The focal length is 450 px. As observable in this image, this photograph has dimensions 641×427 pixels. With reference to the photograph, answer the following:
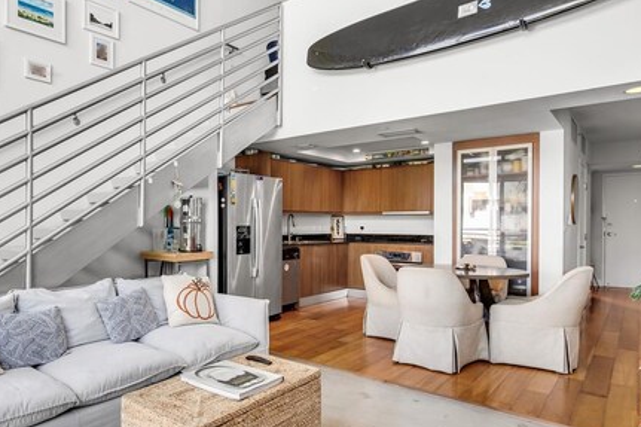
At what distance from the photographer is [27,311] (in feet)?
8.16

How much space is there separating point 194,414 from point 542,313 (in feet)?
10.2

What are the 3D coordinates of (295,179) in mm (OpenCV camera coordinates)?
(-406, -511, 6797)

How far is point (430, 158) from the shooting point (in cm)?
727

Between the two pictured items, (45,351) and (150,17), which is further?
(150,17)

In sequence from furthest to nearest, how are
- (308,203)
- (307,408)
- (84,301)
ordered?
(308,203) > (84,301) > (307,408)

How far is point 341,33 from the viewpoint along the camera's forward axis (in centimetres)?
443

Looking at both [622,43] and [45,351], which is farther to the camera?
[622,43]

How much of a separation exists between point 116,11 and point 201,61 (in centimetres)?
122

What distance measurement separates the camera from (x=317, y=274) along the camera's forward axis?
22.6 feet

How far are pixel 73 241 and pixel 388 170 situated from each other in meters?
5.51

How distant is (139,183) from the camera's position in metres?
3.33

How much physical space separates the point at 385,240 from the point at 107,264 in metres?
4.71

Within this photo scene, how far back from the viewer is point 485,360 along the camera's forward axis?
408cm

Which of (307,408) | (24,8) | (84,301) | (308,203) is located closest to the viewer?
(307,408)

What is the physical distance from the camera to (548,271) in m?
5.23

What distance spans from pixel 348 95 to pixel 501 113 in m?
1.36

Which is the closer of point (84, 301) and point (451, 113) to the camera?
point (84, 301)

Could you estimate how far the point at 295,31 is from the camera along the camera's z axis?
16.1 feet

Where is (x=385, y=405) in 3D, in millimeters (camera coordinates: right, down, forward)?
(424, 1282, 3020)

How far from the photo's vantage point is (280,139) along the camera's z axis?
5.05 metres

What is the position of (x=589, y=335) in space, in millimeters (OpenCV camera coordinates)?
(2821, 1304, 5096)

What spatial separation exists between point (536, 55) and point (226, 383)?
3.17m
